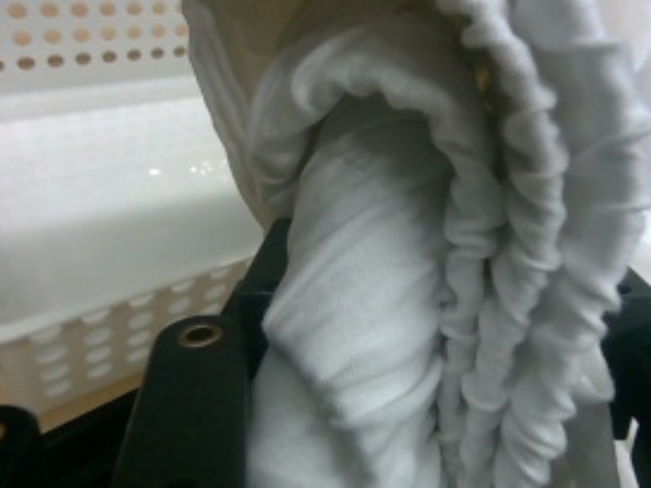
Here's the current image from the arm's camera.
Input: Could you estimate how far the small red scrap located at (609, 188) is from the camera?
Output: I don't see any small red scrap in this image.
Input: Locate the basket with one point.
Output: (25, 185)
